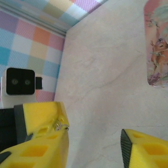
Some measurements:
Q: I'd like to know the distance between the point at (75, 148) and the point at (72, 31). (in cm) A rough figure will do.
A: I'd say 58 centimeters.
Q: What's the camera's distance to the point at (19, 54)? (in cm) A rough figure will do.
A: About 73 centimeters.
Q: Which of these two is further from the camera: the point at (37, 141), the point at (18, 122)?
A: It would be the point at (18, 122).
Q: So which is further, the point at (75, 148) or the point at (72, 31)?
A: Looks like the point at (72, 31).
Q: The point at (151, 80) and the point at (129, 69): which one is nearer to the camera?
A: The point at (151, 80), it seems.
